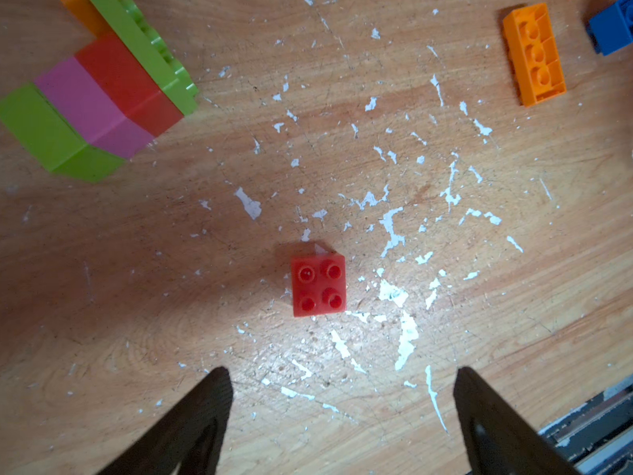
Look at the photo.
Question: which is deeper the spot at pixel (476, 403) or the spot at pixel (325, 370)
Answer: spot at pixel (325, 370)

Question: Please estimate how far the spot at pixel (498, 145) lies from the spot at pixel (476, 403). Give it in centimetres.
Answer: 18.8

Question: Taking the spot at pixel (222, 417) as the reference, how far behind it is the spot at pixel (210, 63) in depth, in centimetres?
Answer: 6.3

